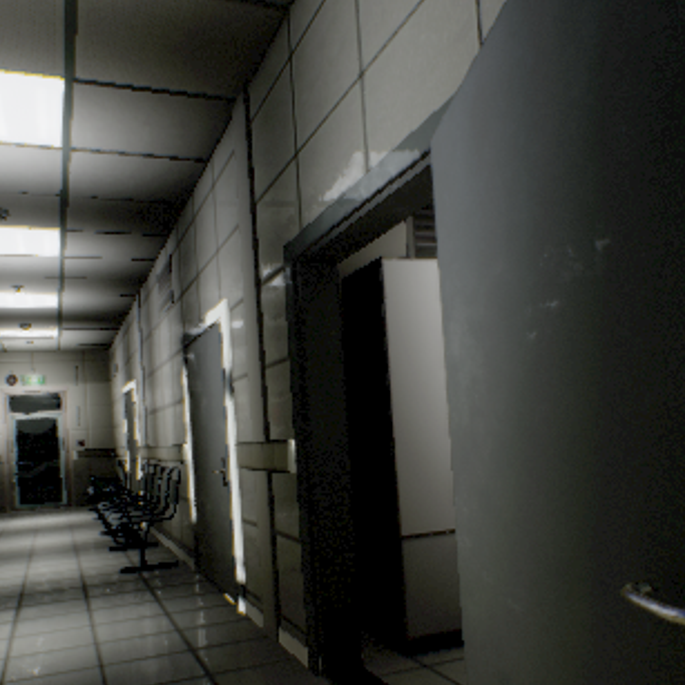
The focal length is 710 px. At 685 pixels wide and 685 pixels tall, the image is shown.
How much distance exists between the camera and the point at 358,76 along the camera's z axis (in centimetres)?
295

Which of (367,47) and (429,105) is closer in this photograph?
(429,105)

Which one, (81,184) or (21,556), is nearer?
(81,184)

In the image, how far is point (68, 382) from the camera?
15230 millimetres

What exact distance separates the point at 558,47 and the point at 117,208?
574cm

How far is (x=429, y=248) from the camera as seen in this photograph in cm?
472

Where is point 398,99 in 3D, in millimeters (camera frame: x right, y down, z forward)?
(200, -840, 2619)

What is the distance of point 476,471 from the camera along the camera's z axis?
1808 mm

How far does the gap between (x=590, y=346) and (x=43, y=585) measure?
6.39 metres

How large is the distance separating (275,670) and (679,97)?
11.2 ft

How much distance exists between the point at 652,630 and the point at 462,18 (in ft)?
6.06

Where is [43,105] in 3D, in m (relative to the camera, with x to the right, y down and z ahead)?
(-1.80, -1.40, 4.52)

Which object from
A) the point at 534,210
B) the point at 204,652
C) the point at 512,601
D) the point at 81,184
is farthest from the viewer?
the point at 81,184

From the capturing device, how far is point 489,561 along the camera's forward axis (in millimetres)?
1716

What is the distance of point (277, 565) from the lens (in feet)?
13.5

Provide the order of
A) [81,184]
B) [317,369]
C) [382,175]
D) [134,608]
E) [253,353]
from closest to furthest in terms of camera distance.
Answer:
[382,175] → [317,369] → [253,353] → [134,608] → [81,184]

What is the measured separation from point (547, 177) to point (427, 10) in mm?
1354

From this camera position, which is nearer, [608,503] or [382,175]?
[608,503]

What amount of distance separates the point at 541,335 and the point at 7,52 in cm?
364

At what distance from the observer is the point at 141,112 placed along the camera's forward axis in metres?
4.69

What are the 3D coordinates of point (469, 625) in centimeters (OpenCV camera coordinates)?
(36, 80, 192)

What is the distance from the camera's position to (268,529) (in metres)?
4.16

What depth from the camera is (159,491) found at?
8046 millimetres
